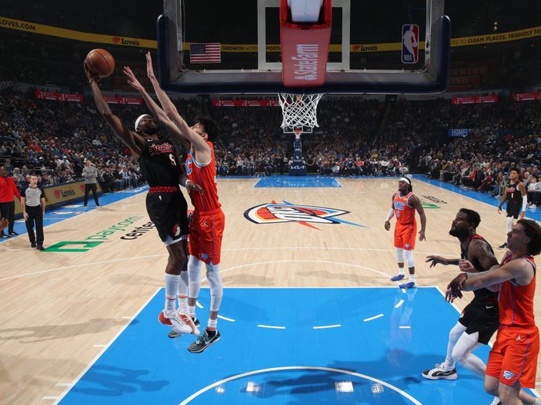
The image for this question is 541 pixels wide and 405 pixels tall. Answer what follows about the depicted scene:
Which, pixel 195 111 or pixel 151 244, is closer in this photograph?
pixel 151 244

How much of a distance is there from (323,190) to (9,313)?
1501 centimetres

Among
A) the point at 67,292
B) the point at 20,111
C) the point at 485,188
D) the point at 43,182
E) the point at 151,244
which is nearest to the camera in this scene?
the point at 67,292

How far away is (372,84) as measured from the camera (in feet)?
19.6

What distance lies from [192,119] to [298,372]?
1231 inches

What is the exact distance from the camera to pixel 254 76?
606cm

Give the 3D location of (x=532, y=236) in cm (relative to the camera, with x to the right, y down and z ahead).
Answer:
(179, 23, 294)

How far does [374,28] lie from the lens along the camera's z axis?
1557 centimetres

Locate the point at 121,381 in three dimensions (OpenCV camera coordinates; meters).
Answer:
(-1.46, 1.75, 4.11)

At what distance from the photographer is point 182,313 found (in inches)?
171

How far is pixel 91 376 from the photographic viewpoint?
4.22 m

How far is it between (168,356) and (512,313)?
3331mm

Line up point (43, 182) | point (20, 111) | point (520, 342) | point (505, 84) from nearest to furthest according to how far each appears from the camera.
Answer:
point (520, 342) < point (43, 182) < point (20, 111) < point (505, 84)

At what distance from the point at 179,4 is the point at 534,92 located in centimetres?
3060

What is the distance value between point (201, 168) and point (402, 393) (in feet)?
9.18

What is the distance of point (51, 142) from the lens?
2228cm

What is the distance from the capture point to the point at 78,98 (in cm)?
2901

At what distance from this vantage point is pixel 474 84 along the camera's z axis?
32707 millimetres

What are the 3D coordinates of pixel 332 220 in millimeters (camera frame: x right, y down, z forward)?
(1802, 542, 12478)

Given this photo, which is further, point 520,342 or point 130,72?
point 130,72

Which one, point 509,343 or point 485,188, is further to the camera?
point 485,188

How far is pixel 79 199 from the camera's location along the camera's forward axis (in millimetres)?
16445

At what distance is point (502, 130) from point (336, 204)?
19.0 meters
